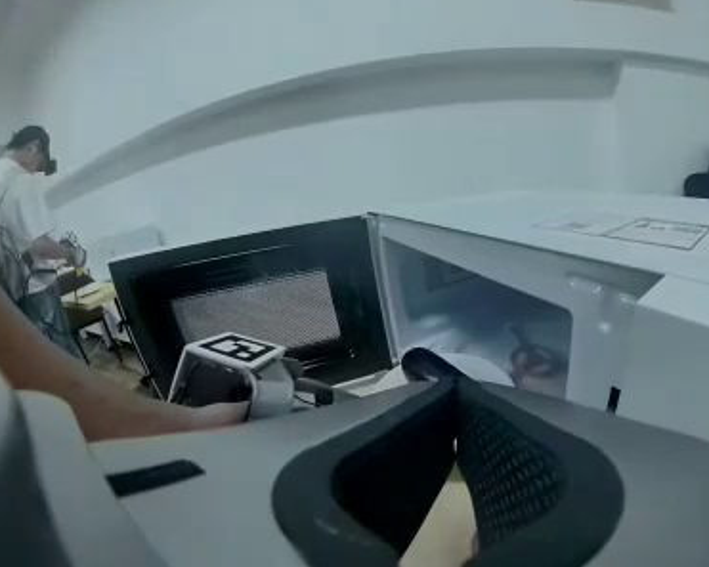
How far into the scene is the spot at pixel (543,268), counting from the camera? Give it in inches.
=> 4.7 in.
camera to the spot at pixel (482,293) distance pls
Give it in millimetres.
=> 466 mm.
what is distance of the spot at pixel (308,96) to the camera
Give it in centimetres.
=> 113.0 cm.
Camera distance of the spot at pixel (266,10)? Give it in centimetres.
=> 92.3 cm.
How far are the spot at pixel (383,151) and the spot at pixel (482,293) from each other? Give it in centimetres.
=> 85.7 cm.
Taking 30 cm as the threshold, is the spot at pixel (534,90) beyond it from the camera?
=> Yep.
